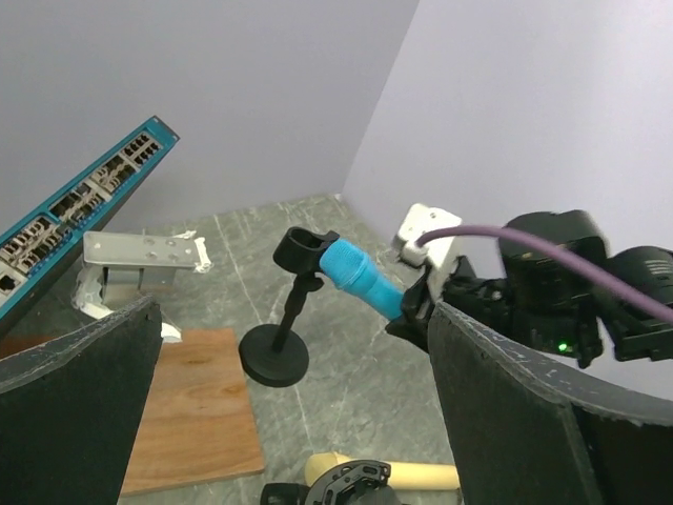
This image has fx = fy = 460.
From the camera's point of view, which is nearer: pixel (94, 357) or pixel (203, 79)? Answer in JSON.
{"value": "pixel (94, 357)"}
Tell me how far into the scene pixel (264, 33) sits, measured from the camera. (Unit: m) Answer in JSON.
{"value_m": 0.727}
Which has more distance from the camera: pixel (338, 243) or pixel (550, 159)? Answer in JSON.
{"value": "pixel (550, 159)"}
What is the distance between the camera and pixel (612, 470) (m)? Answer in JSON.
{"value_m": 0.061}
